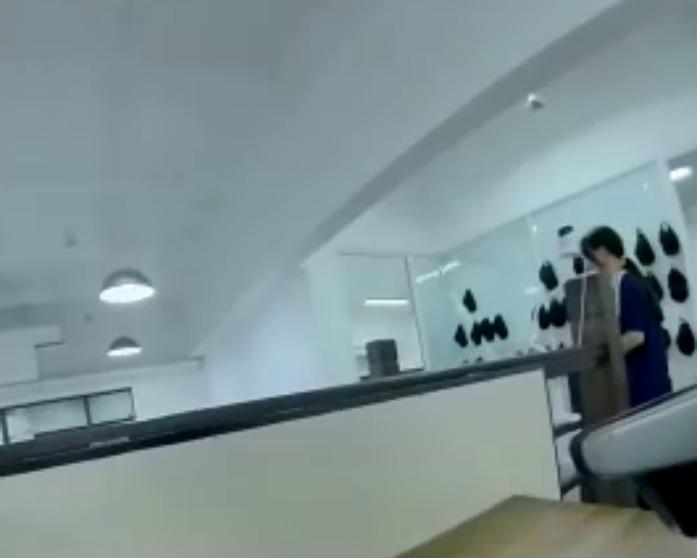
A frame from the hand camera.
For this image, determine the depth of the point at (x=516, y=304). 134.7 in.
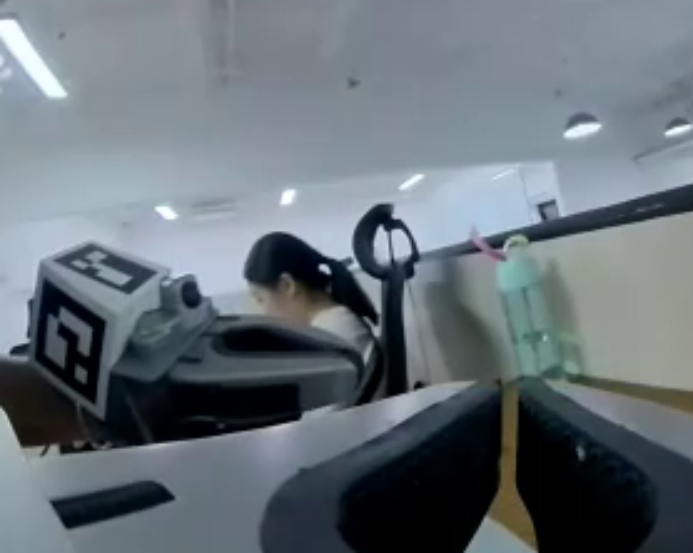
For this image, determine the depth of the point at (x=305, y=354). 8.6 in.
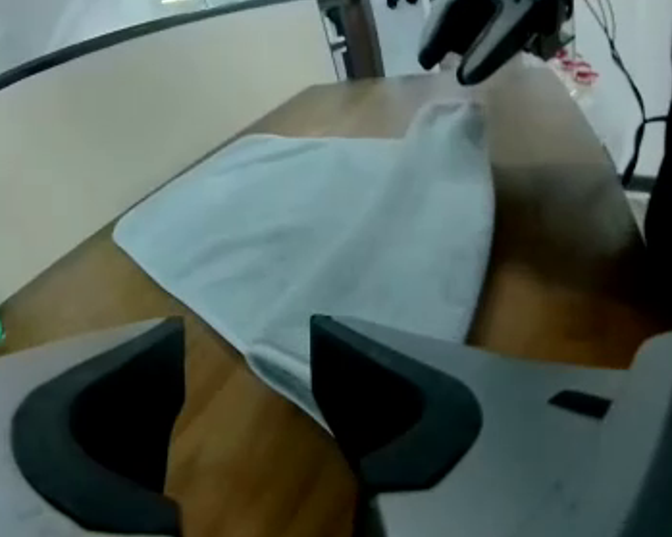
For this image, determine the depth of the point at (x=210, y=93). 17.1 in.
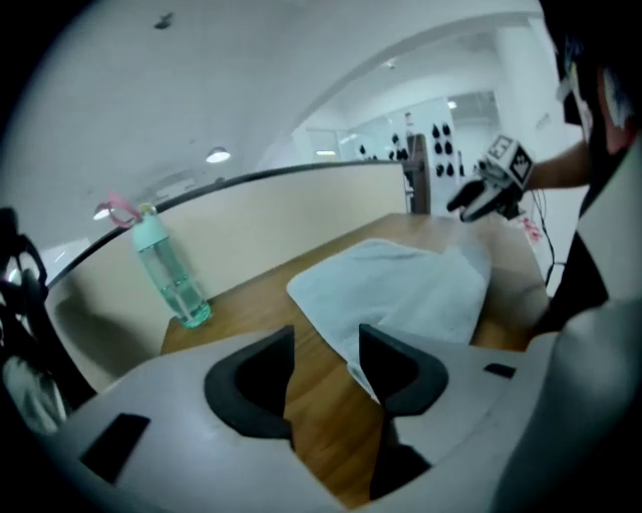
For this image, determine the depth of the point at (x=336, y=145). 123.6 in.
